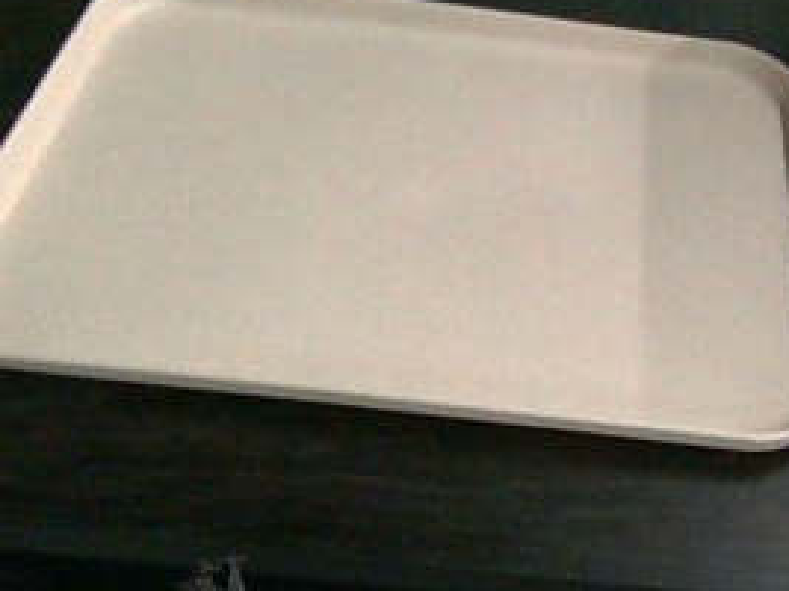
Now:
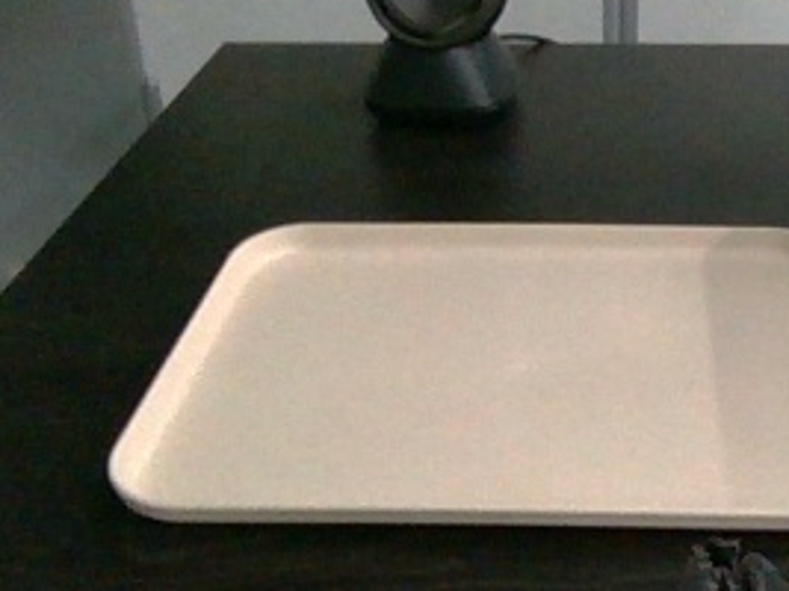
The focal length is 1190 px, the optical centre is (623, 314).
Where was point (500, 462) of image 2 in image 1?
[388, 321]
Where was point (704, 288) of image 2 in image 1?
[644, 111]
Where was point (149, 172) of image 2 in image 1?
out of view
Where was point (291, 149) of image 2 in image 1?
out of view
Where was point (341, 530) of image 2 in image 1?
[196, 392]
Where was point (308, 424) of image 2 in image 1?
[169, 246]
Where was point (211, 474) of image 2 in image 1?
[48, 304]
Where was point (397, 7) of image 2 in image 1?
out of view
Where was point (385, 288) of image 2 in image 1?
[275, 67]
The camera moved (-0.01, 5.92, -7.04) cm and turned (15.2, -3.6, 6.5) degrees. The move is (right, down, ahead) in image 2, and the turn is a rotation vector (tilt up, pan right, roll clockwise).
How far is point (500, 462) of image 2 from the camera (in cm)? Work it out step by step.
Same point in image 1: (388, 321)
Lens distortion: small
With the camera's turn undone = (388, 321) rotated by (-15.2, 3.6, -6.5) degrees = (478, 666)
Disparity in y = 666 - 462 = 204 px
Pixels from centre = 666 - 314 = 352 px
Depth = (focal length · move down - pixels from centre · move ahead) / disparity = (1190 · 5.92 - 352 · (-7.04)) / 204 = (7044.8 - (-2478.08)) / 204 = 9522.88 / 204 = 46.7 cm
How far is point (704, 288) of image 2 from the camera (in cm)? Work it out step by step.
Same point in image 1: (644, 111)
Lens distortion: small
With the camera's turn undone = (644, 111) rotated by (-15.2, 3.6, -6.5) degrees = (714, 423)
Disparity in y = 423 - 288 = 135 px
Pixels from centre = 423 - 314 = 109 px
Depth = (focal length · move down - pixels from centre · move ahead) / disparity = (1190 · 5.92 - 109 · (-7.04)) / 135 = (7044.8 - (-767.36)) / 135 = 7812.16 / 135 = 57.9 cm
